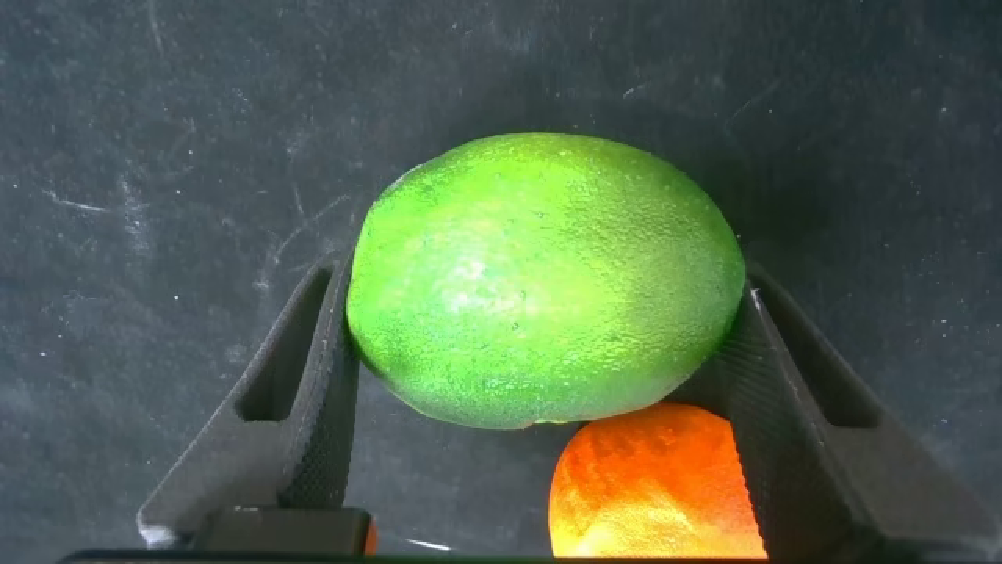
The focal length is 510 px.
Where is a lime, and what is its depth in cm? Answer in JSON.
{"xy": [545, 278], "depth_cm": 8.4}
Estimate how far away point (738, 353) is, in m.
0.105
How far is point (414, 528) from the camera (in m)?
0.207
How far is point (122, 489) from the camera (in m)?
0.210
